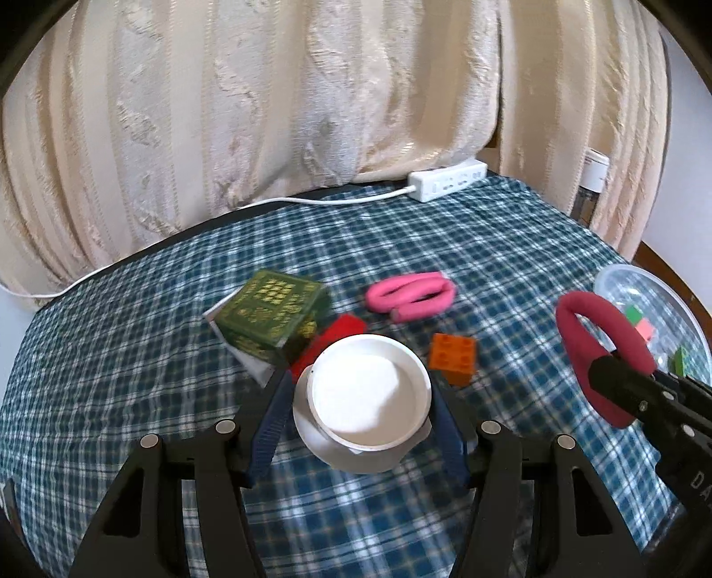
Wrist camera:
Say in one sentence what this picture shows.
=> The picture shows a black robotic gripper around a white cup on a table with a checked cloth and several small colourful items.
How far does the white cup at <369, 398> sit from the spot at <253, 514> (cm)? Round it.
=> 12
Now find how far the spot at <178, 154> is from the spot at <404, 331>. Measure in cm. Round it.
=> 43
From the camera, how far is the spot at <500, 147> (cm)? Round it.
=> 47
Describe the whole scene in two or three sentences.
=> A black gripper reaches over a table covered with a blue and white checked cloth, with a white cup between its fingers. Around it are a green box, a pink looped object, an orange block and a clear bowl holding small colourful pieces. A white power strip sits at the back of the table in front of a cream patterned curtain.
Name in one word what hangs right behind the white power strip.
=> Curtain
What distance is the white cup at <369, 398> from the camera at (cm)? Round it.
=> 10
